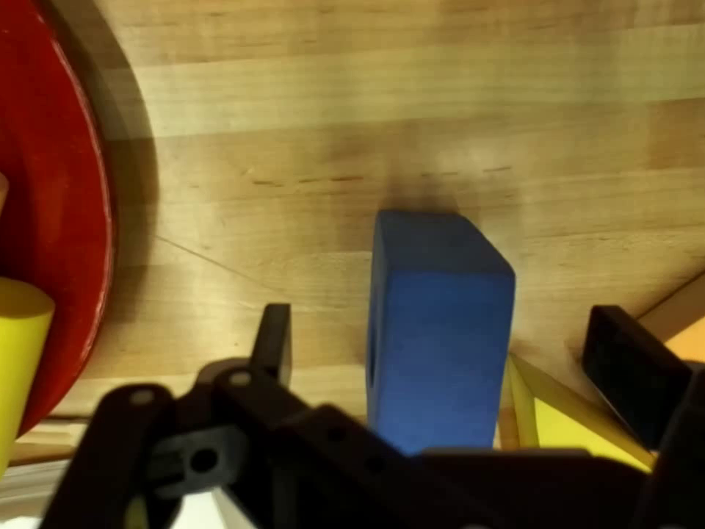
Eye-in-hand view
camera depth of pixel (581,285)	22.9 cm
proximity winner pixel (32,264) vs pixel (53,449)	Pixel (32,264)
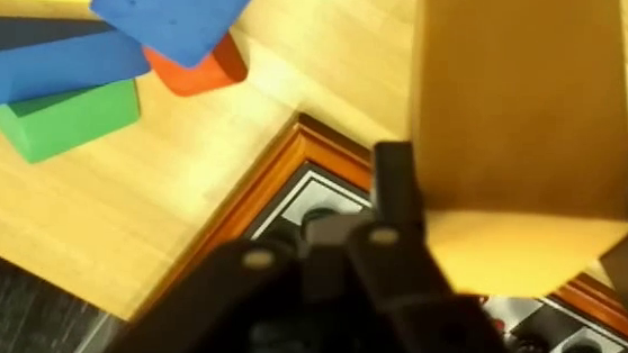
camera depth of pixel (576,259)	15.9 cm
proximity winner pixel (422,236) vs pixel (438,99)	Pixel (422,236)
